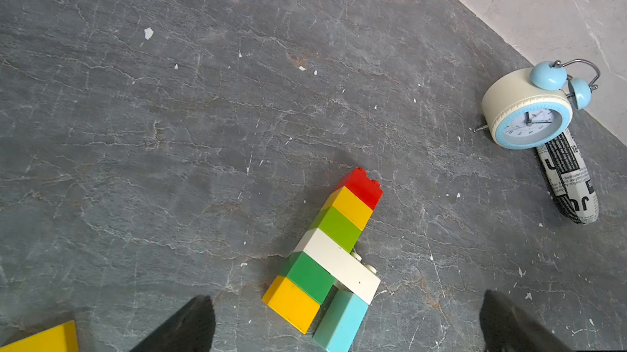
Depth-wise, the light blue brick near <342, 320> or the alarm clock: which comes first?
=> the light blue brick
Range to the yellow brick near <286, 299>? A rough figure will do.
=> approx. 7in
